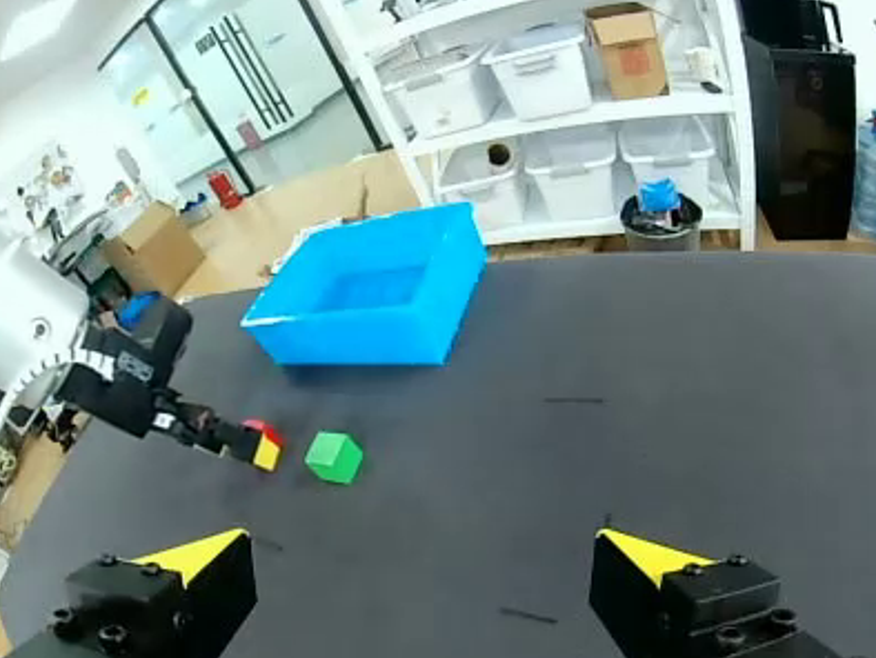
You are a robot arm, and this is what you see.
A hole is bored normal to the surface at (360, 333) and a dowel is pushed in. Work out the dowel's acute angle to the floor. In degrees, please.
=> 3
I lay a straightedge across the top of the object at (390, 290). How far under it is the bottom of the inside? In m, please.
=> 0.07
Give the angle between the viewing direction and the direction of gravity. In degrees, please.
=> 53
